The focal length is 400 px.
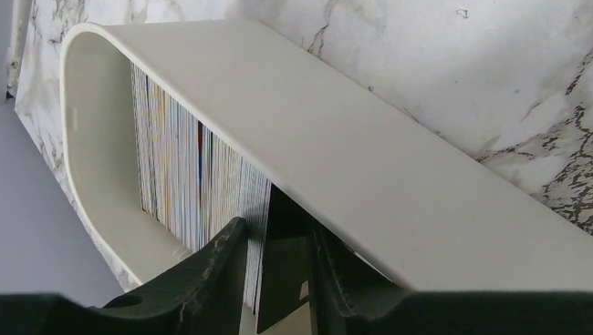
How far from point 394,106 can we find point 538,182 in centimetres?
5.8

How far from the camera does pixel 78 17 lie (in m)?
0.283

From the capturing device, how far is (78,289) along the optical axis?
0.424 metres

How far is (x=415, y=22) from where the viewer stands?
0.143 metres

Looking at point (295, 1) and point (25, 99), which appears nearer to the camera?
point (295, 1)

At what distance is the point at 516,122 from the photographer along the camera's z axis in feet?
0.437

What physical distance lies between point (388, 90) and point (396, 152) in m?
0.043

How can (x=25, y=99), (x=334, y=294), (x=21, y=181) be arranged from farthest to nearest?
(x=21, y=181) → (x=25, y=99) → (x=334, y=294)

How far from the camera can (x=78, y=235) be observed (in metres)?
0.448

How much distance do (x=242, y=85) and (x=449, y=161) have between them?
73 millimetres

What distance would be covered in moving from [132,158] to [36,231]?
1.056 ft

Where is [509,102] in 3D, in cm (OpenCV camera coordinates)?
(7.2, -2.2, 13.3)

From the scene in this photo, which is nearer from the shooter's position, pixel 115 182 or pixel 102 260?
pixel 115 182

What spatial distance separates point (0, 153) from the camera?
441 mm

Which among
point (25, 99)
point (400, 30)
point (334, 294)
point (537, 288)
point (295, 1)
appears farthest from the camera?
point (25, 99)

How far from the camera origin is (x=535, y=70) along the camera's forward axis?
0.125 meters

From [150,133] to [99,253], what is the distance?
1.141 ft

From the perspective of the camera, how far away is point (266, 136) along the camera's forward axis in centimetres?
10.7

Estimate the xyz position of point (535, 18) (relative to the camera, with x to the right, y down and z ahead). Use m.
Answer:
(0.073, -0.046, 0.121)

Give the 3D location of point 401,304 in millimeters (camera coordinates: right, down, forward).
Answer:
(10, 13, 37)

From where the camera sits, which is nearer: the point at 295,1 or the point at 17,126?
the point at 295,1

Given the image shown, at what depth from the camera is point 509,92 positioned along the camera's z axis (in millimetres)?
132
